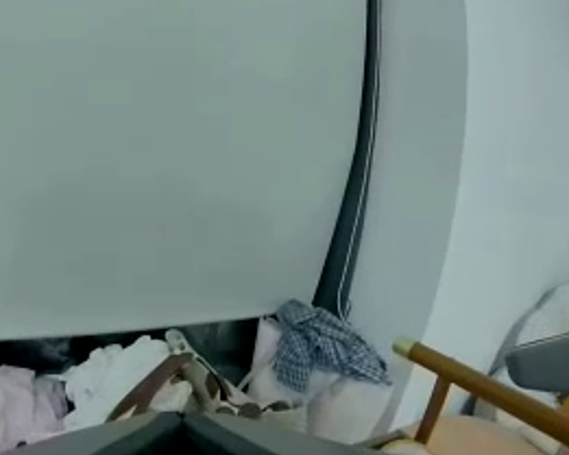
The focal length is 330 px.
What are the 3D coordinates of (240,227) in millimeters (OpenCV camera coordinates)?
(-93, 0, 713)

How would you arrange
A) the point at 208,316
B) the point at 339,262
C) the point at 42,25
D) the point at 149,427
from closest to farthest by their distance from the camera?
the point at 149,427 < the point at 42,25 < the point at 208,316 < the point at 339,262

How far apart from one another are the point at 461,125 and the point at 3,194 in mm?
853

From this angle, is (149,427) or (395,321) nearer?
(149,427)

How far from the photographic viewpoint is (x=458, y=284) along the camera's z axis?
0.728 metres

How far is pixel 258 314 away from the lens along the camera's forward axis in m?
0.810

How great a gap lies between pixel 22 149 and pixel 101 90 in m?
0.168

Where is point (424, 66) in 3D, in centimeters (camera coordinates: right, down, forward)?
(32.1, -35.2, 71.7)

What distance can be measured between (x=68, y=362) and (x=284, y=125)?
0.810 meters

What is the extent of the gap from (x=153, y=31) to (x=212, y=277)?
50.8 centimetres

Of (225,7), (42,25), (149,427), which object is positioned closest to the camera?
(149,427)

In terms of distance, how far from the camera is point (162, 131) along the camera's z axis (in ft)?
1.841

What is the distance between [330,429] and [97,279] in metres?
0.568

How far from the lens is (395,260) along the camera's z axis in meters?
0.770

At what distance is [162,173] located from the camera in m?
0.578

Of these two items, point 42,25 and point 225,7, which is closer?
point 42,25

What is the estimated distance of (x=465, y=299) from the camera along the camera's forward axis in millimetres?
768

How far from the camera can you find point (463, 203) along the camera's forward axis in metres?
0.671

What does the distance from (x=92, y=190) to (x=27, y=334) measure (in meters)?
0.314

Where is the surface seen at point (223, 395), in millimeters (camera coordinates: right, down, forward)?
(-94, 291, 521)

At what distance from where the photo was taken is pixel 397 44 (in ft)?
2.537

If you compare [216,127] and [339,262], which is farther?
[339,262]

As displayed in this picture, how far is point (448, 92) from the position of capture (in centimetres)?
67.2
